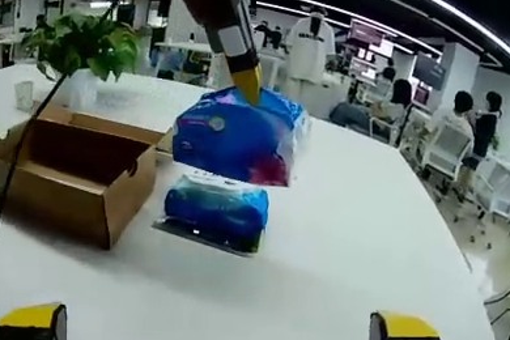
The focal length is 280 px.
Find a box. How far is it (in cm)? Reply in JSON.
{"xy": [75, 154], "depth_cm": 46.1}
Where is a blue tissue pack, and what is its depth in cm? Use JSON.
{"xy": [234, 139], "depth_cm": 27.7}
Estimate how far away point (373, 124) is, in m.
2.585
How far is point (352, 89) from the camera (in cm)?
309.8
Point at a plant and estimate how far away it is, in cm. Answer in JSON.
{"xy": [94, 43], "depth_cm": 66.0}
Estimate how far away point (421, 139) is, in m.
2.365
